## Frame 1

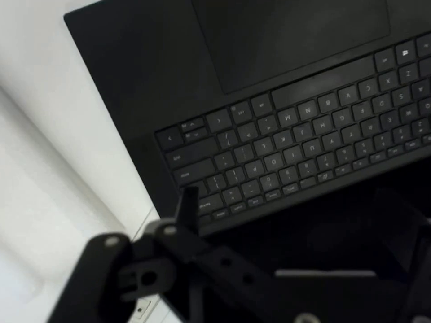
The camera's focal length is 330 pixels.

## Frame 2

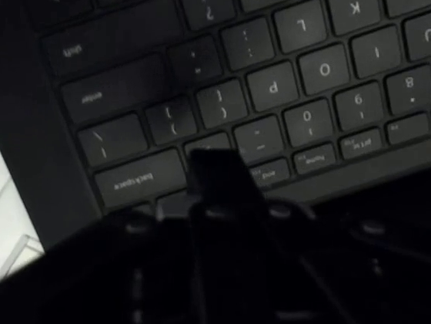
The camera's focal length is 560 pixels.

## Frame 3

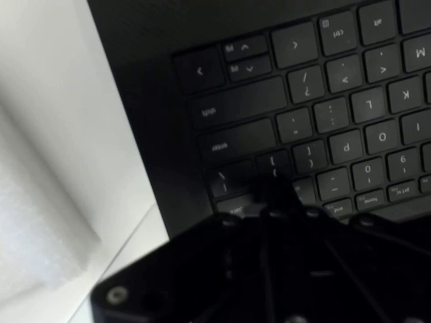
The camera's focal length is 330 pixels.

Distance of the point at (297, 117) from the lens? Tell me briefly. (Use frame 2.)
Close to 0.214 meters.
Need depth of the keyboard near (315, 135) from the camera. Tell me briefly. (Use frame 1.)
Somewhere near 0.302 meters.
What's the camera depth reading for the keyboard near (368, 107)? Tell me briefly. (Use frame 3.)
0.163 meters or so.
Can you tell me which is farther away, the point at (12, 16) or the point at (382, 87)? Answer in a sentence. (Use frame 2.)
I think the point at (382, 87).
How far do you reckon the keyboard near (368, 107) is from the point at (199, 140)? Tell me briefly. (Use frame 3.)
Around 0.085 meters, point to point.
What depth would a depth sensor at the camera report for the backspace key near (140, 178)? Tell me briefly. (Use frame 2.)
0.211 meters, roughly.
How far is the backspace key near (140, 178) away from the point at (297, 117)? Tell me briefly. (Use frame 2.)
Looks like 0.062 meters.
